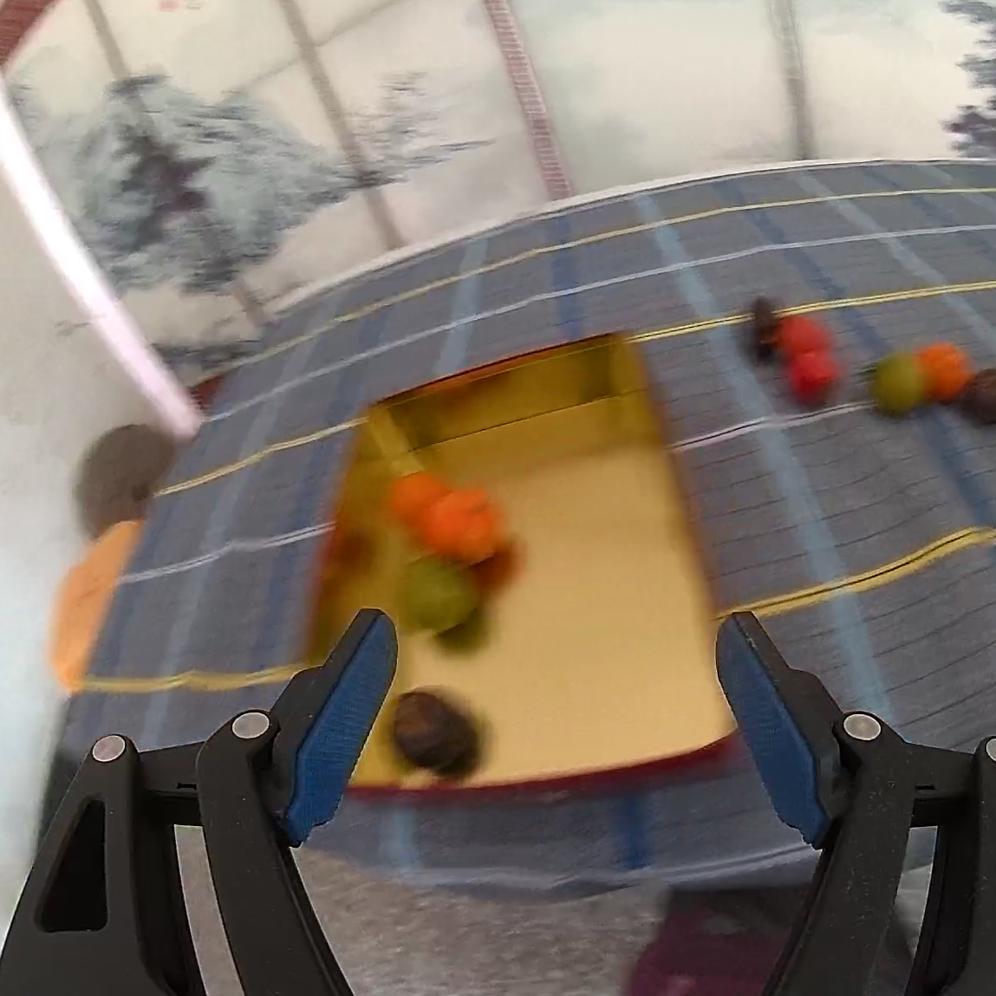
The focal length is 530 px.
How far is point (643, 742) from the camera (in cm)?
19.6
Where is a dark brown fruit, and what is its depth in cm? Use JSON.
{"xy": [432, 731], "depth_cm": 19.6}
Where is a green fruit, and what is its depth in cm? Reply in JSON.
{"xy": [438, 590], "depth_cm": 23.9}
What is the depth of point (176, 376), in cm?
146.6
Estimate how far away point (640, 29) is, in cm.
67.9
